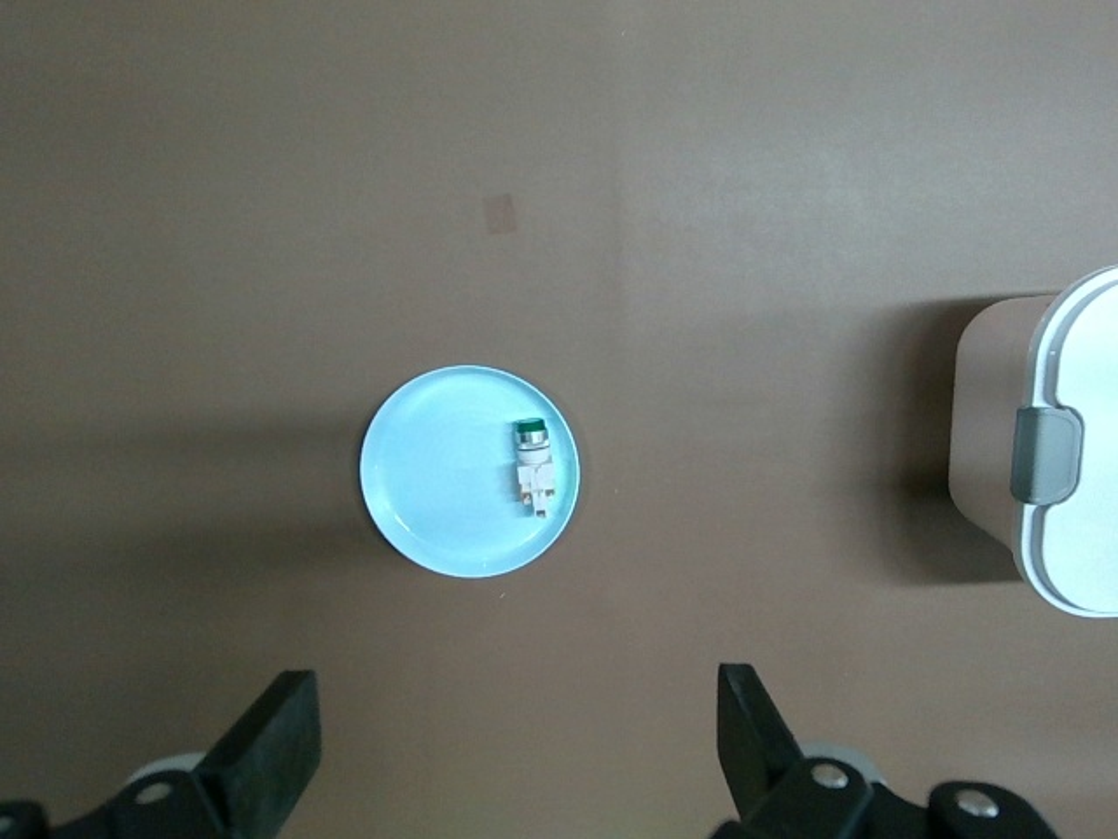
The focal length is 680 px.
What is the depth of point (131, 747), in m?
0.630
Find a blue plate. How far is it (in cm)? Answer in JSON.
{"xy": [441, 493], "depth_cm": 58.4}
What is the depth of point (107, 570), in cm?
59.7
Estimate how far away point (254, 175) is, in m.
0.537
